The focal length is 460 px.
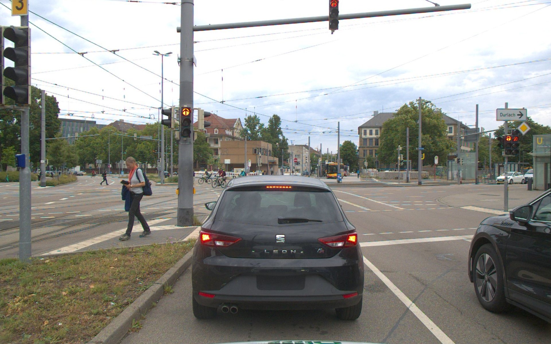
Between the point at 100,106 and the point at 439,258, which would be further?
the point at 100,106

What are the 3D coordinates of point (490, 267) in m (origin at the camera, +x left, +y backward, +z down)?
(-2.41, -5.31, 1.07)

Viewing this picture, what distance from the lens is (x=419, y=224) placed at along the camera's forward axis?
14399 mm

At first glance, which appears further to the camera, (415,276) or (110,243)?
(110,243)

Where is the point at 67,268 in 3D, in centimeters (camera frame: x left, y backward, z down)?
(318, -692, 142)

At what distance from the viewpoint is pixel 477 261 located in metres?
5.68

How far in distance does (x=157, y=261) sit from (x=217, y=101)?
20844 mm

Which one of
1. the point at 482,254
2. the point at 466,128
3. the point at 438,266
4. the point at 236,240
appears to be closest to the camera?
the point at 236,240

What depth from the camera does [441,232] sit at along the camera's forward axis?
40.6 feet

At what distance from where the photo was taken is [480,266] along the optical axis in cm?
548

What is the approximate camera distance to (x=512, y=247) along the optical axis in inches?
192

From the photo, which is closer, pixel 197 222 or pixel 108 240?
pixel 108 240

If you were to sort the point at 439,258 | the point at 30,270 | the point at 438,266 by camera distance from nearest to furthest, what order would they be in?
the point at 30,270 → the point at 438,266 → the point at 439,258

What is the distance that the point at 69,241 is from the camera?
1043 centimetres

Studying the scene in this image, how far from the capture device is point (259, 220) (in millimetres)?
4311

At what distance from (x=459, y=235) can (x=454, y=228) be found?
164 centimetres

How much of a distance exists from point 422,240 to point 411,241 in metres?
0.32

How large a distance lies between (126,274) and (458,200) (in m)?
23.3

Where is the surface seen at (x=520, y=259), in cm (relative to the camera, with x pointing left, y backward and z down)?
(-243, -468, 87)

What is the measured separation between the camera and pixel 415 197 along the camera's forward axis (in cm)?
2918

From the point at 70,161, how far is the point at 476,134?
5928cm

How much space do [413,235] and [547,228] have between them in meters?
7.61

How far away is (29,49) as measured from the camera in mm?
6695
